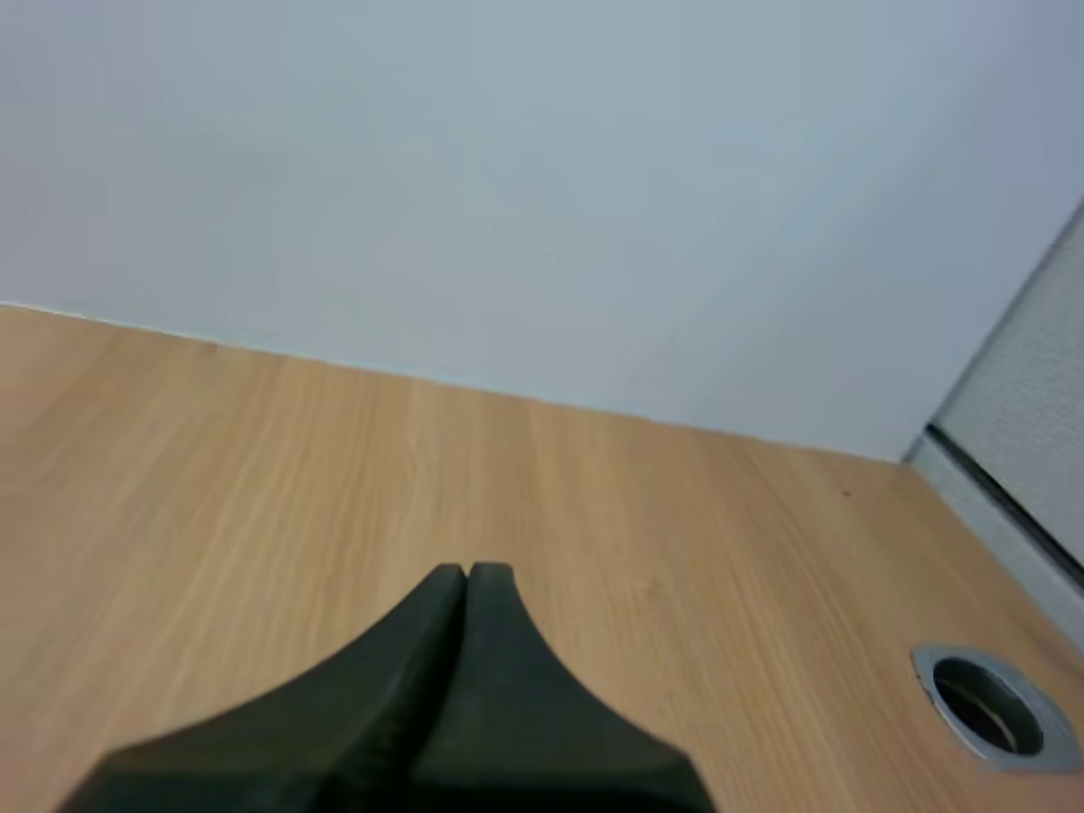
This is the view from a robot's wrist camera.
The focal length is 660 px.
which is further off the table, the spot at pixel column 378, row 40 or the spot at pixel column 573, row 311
spot at pixel column 378, row 40
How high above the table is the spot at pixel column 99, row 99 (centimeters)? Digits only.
13.2
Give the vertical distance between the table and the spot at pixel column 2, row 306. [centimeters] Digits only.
0.0
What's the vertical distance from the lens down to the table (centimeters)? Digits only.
24.7
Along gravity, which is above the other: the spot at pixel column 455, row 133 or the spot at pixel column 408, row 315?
spot at pixel column 455, row 133
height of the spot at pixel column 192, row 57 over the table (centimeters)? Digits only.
16.5
